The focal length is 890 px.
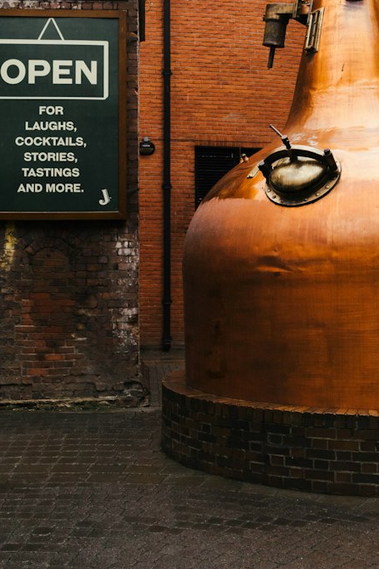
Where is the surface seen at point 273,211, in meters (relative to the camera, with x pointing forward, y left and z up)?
(7.16, -0.68, 0.59)

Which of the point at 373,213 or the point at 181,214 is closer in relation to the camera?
the point at 373,213

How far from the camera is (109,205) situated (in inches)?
403

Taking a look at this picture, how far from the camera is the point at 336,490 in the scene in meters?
6.67

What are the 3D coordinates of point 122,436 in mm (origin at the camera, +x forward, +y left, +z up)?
(8972, 659, -1480)

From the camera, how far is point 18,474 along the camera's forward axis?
7.56 meters

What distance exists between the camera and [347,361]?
6.72 metres

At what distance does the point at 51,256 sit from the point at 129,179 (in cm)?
126

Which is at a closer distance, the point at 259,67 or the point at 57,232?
the point at 57,232

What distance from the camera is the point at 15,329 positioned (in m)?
10.3

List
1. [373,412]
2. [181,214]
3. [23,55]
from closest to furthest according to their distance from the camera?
[373,412] → [23,55] → [181,214]

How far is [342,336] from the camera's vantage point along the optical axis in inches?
265

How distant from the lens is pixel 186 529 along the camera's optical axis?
237 inches

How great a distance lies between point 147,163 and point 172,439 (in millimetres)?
8847

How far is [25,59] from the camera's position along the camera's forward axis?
1018 centimetres

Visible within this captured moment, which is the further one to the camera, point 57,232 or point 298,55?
point 298,55

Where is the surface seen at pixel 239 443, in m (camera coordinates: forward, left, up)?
(7.04, -0.39, -1.22)

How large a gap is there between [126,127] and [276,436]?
481 centimetres

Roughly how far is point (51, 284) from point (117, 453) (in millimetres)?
2733

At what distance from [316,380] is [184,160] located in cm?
971

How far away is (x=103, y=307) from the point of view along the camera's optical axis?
1030 centimetres

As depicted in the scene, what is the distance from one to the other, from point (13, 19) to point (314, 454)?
630 centimetres

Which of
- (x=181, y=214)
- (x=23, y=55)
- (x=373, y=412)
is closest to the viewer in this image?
(x=373, y=412)
